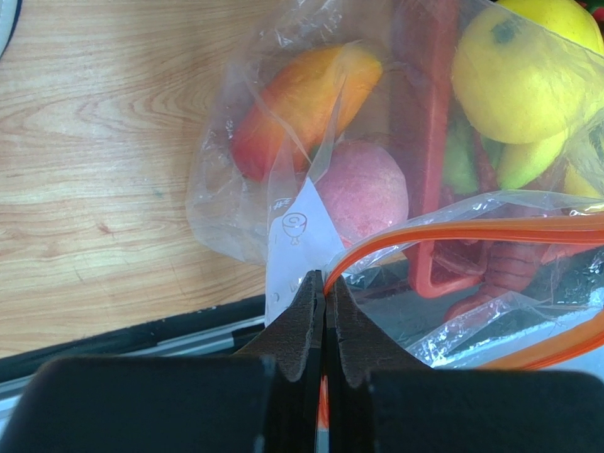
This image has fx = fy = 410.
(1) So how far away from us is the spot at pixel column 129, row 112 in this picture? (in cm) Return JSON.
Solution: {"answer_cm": 27.0}
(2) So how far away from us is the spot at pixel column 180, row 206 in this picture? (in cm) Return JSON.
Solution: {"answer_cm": 30.7}
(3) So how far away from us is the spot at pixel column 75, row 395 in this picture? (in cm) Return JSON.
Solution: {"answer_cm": 3.2}
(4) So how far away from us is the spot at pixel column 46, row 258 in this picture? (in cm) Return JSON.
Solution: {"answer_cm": 29.3}
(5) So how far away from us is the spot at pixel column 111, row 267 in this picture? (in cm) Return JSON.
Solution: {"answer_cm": 31.0}
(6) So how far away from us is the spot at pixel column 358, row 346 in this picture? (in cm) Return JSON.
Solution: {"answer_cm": 7.9}
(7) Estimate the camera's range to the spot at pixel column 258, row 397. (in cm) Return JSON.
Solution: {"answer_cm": 3.2}
